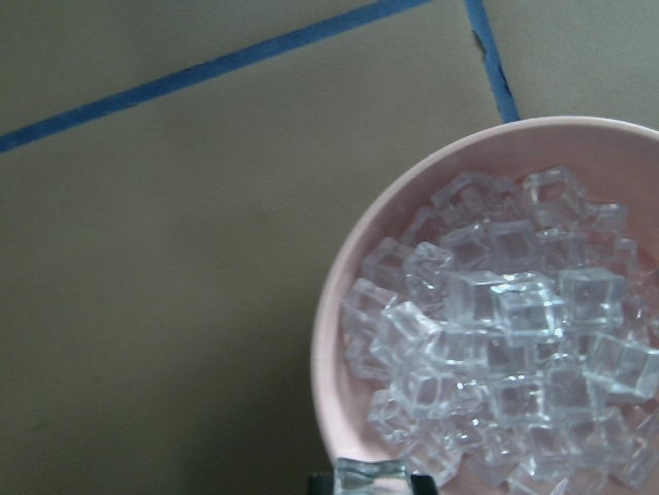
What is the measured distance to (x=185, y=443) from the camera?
29.9 centimetres

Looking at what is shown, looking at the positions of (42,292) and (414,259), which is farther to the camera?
(42,292)

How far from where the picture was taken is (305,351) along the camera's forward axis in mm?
294

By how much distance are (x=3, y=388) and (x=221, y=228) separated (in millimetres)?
175

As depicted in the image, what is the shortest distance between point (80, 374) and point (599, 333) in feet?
0.969

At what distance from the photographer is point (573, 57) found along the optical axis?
0.281m

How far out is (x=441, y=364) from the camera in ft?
0.731

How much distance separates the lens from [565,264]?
9.03 inches

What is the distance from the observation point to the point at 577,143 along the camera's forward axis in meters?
0.203

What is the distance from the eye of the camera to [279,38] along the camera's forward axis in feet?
0.938

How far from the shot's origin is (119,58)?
0.290 m

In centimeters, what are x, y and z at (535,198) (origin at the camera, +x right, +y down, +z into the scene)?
(10.2, -2.4, 23.8)

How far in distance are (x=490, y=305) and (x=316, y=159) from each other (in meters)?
0.134

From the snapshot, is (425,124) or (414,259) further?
(425,124)

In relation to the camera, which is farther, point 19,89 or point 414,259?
point 19,89

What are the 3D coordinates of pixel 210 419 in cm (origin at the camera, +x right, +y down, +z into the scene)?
(-7.5, 10.8, 29.8)

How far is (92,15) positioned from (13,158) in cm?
10.0

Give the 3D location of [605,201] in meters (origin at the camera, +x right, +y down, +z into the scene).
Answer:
(0.139, -0.022, 0.240)

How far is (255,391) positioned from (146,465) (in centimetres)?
8.5

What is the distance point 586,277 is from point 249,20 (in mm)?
233

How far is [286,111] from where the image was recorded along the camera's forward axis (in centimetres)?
28.8
